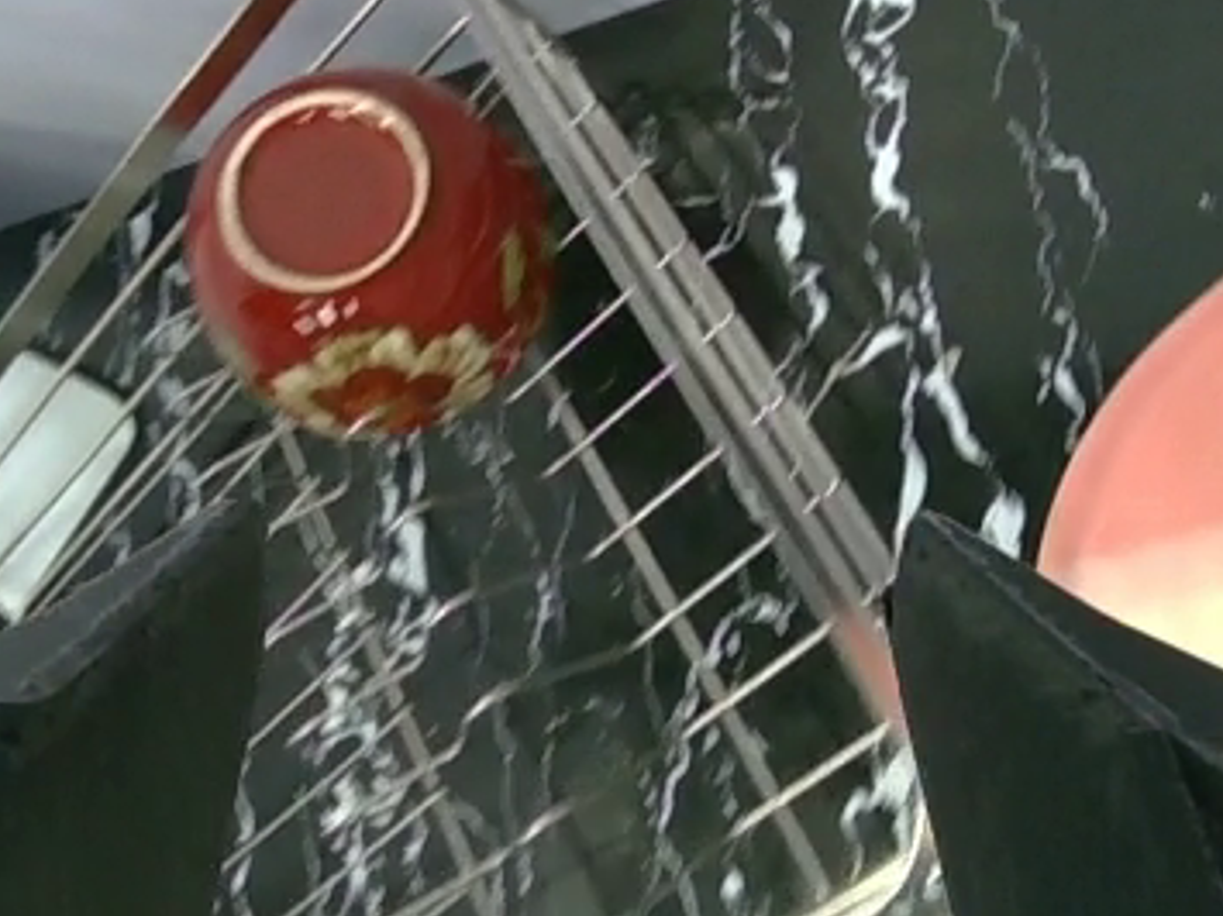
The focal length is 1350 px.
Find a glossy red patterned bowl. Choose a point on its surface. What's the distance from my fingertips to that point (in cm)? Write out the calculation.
Where the fingertips would meet: at (566, 542), depth ≈ 14.9 cm
Glossy red patterned bowl: at (366, 222), depth ≈ 37.0 cm
Ahead = object depth - fingertip depth = 37.0 - 14.9 = 22.1 cm
Right of the fingertips ≈ -5.7 cm
Down from the fingertips ≈ -5.9 cm
Straight-line distance = sqrt(ahead^2 + right^2 + down^2) = sqrt(22.1^2 + (-5.7)^2 + (-5.9)^2) = 23.6 cm
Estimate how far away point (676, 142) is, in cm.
44.3
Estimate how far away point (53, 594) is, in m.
0.60
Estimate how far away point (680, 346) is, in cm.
30.5
